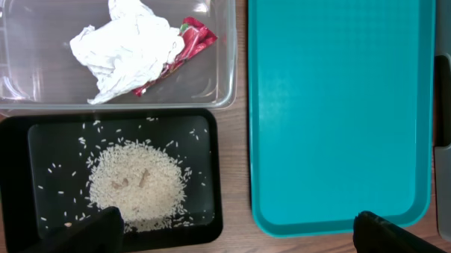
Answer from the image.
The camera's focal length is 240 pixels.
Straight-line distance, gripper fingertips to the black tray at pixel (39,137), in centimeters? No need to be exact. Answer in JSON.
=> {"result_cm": 36}
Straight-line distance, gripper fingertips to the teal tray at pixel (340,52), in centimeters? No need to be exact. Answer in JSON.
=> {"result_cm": 37}
